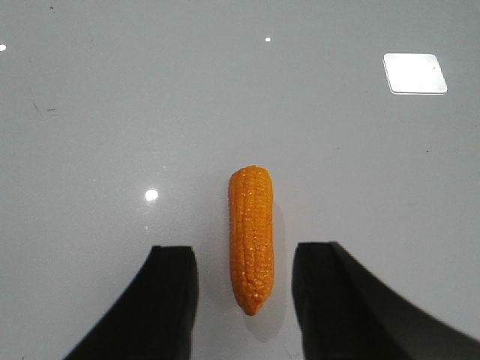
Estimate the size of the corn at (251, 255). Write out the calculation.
Physical span ≈ 13.4 cm
Edge pixels: (249, 166), (253, 314)
Apparent span = √((253 − 249)² + (314 − 166)²) = 148 px
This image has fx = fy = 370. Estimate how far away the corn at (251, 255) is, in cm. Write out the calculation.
Depth = focal length × physical span ÷ apparent span = 370 × 13.4 ÷ 148 = 33.5 cm
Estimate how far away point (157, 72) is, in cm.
49.7
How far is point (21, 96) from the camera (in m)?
0.473
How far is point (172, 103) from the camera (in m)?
0.465
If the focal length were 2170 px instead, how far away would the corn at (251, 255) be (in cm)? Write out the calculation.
Depth = focal length × physical span ÷ apparent span = 2170 × 13.4 ÷ 148 = 196.5 cm
